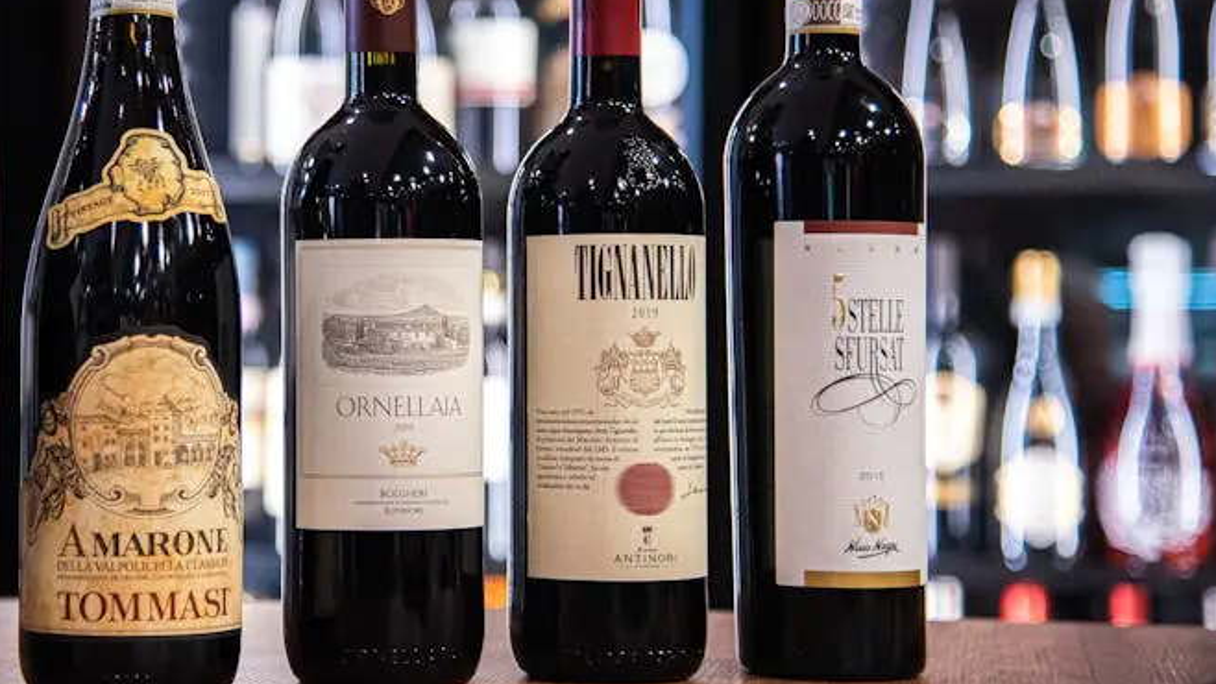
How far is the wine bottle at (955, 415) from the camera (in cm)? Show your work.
Opposite edges: (953, 238), (951, 552)
Physical span ≈ 32.3 cm
Span in pixels = √((953 − 951)² + (552 − 238)²) = 314 px
Focal length ≈ 2130 px
Distance from the camera = focal length × physical span ÷ span in pixels = 2130 × 32.3 ÷ 314 = 219.1 cm
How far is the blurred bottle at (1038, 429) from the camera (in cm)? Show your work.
Opposite edges: (1040, 251), (1040, 556)
Physical span ≈ 31.3 cm
Span in pixels = 556 − 251 = 305 px
Distance from the camera = focal length × physical span ÷ span in pixels = 2130 × 31.3 ÷ 305 = 218.6 cm
